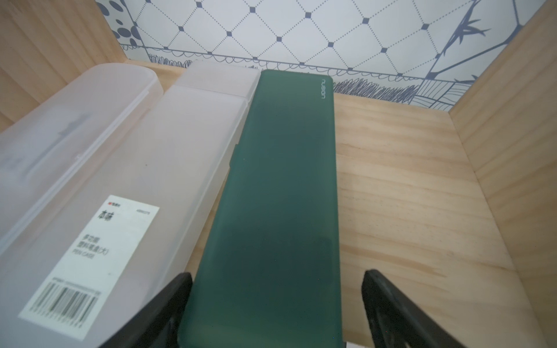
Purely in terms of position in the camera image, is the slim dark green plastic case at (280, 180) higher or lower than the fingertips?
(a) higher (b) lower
a
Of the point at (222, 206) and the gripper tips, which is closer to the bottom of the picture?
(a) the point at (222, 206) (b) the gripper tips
b
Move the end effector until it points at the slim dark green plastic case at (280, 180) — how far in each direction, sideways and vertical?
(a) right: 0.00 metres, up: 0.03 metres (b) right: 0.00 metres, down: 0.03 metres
a
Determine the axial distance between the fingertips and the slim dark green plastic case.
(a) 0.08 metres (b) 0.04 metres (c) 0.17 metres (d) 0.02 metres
b
